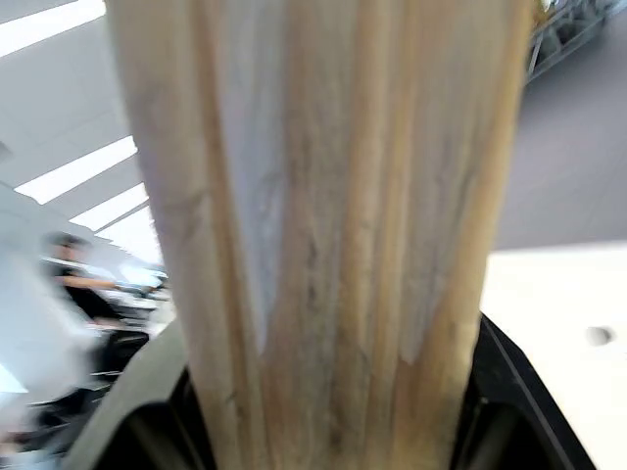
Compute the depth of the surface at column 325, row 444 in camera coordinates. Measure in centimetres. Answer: About 6 centimetres.
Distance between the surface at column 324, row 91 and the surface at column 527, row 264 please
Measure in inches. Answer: About 19 inches.
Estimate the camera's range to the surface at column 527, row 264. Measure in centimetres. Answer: About 43 centimetres.
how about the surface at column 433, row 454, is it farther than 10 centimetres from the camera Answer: No.
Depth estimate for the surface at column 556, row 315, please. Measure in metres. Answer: About 0.34 metres.
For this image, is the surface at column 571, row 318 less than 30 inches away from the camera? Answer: Yes.
